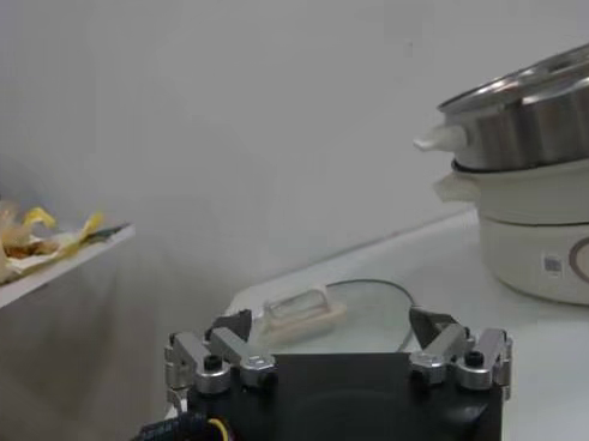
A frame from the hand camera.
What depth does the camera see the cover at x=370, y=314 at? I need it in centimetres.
~51.7 cm
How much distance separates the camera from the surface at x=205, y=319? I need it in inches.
~34.6 in
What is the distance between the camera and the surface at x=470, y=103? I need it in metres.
~0.378 m
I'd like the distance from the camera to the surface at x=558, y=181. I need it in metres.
~0.330 m
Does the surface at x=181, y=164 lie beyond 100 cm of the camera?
No
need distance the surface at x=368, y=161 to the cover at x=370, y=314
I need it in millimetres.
~328 mm
